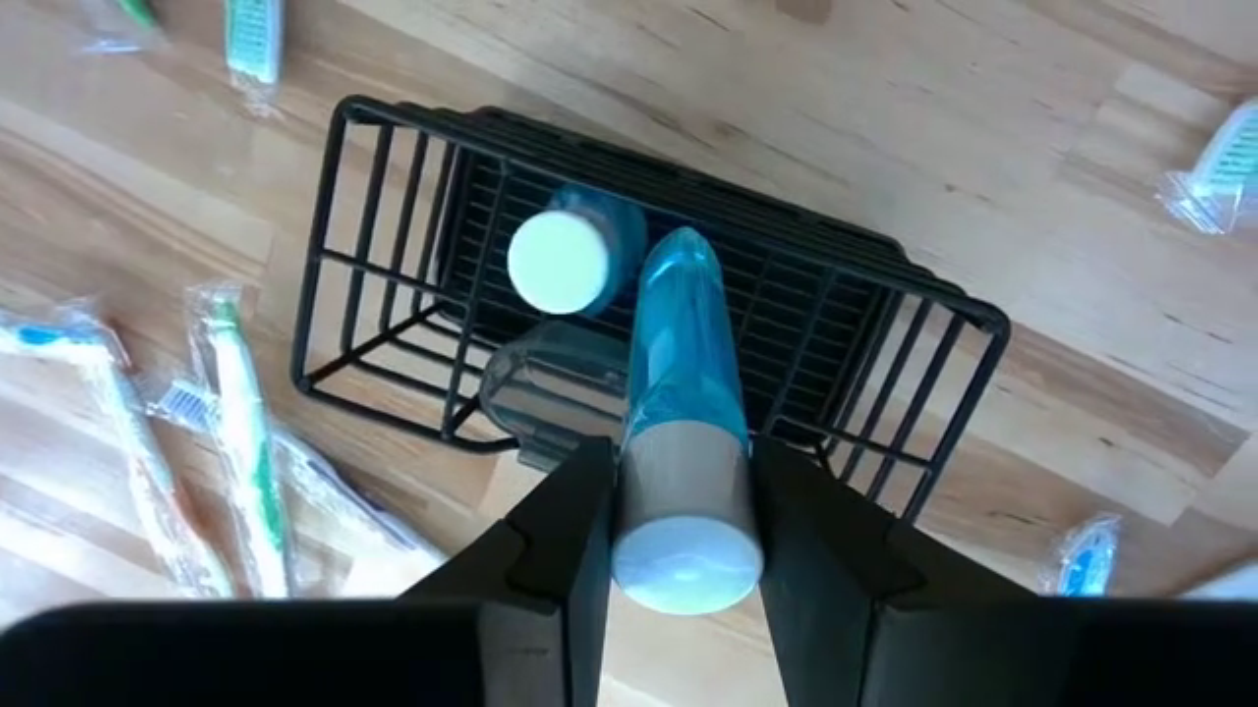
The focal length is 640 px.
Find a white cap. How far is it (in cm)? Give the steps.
Location: (557, 256)
Opposite edges: (508, 262), (610, 262)
Apparent span = 610 - 508 = 102 px
Actual span ~ 2.2 cm
Distance = focal length * actual span / apparent span = 640 * 2.2 / 102 = 13.8 cm
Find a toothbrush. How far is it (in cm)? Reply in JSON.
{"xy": [85, 344], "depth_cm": 25.9}
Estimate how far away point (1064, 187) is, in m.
0.21
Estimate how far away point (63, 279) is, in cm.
26.8
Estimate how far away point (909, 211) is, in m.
0.22
